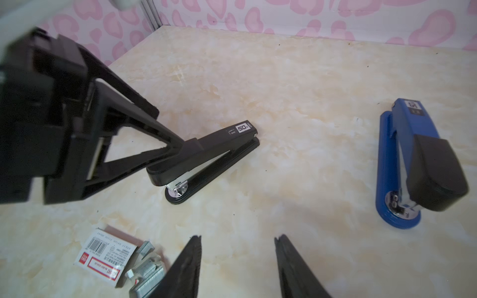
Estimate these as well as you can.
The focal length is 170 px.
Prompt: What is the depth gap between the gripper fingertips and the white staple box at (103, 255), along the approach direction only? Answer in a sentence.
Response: Depth-wise, along the approach, the white staple box at (103, 255) lies in front of the fingers by 6.3 cm.

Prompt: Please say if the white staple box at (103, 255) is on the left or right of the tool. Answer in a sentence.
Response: To line up with the white staple box at (103, 255), the gripper must shift left.

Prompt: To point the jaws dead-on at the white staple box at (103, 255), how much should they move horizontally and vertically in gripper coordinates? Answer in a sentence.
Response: In the gripper's own frame, pointing the fingers straight at the white staple box at (103, 255) calls for a shift of 15.6 cm to the left and 10.6 cm down.

